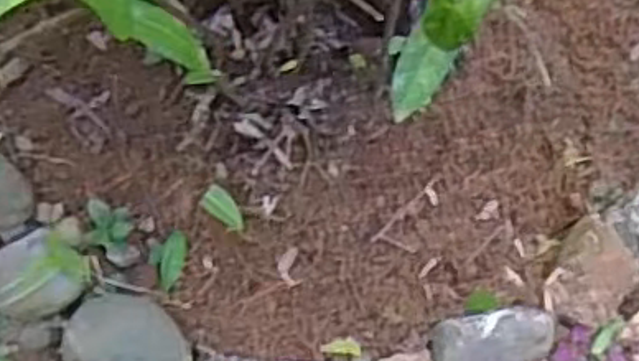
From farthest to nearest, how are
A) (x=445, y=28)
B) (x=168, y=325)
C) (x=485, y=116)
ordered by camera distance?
(x=485, y=116), (x=168, y=325), (x=445, y=28)

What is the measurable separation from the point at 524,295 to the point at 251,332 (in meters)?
0.289

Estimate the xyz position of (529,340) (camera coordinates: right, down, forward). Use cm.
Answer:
(21.1, 16.1, 95.6)

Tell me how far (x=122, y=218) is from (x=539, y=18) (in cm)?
54.0

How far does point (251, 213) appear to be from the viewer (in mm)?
971

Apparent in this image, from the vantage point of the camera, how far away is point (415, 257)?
1003mm

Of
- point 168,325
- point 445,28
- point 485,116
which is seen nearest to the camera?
point 445,28

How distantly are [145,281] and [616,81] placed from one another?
1.912ft

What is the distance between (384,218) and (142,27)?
0.509m

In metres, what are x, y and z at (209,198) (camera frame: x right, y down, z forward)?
(-0.111, 0.018, 0.967)

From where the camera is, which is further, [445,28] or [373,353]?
[373,353]

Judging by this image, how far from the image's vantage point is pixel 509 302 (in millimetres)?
996

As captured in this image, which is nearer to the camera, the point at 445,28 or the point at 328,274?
the point at 445,28

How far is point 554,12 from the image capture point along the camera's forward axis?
113.6 cm

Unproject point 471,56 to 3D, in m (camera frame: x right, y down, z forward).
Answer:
(0.170, -0.138, 1.069)

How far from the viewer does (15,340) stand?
3.122 ft

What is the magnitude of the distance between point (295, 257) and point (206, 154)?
0.469 feet

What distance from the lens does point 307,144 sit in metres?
0.993

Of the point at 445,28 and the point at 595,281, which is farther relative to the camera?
the point at 595,281

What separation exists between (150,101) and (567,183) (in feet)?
1.520

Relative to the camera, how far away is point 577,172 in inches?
41.94

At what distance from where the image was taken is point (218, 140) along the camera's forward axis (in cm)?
96.3

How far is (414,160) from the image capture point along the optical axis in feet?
3.403
